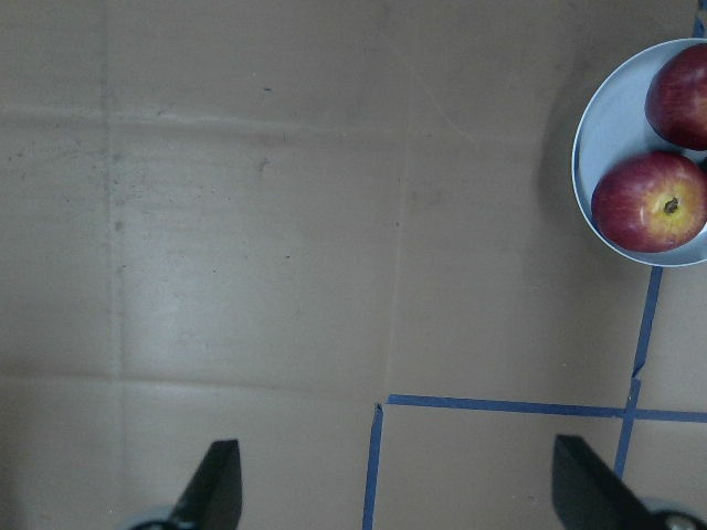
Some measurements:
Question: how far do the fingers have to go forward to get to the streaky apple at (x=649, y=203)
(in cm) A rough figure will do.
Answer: Approx. 23 cm.

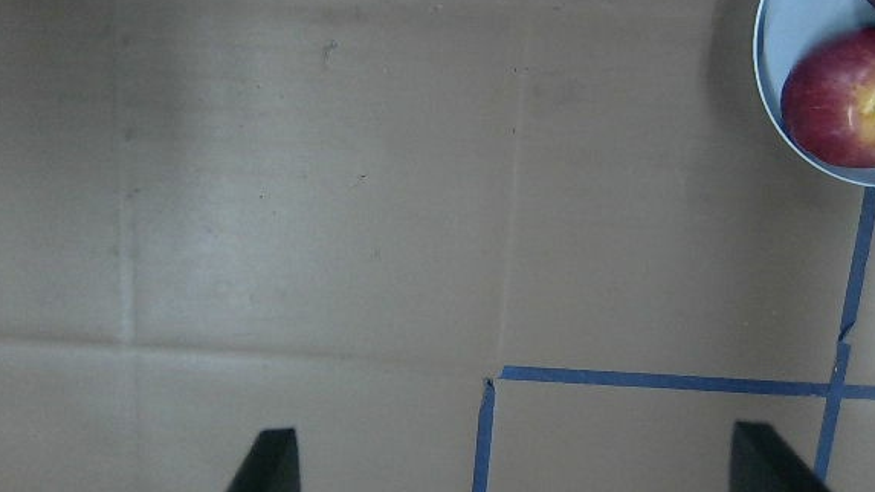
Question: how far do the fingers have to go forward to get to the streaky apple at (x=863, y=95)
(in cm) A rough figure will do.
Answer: Approx. 23 cm.

